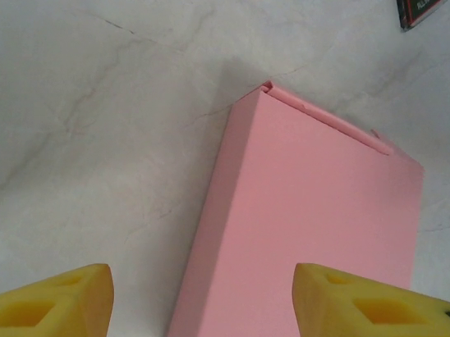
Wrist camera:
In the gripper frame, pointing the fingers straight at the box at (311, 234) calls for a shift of 6.1 centimetres to the right and 4.2 centimetres down.
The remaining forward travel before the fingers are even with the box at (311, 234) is 7.3 centimetres.
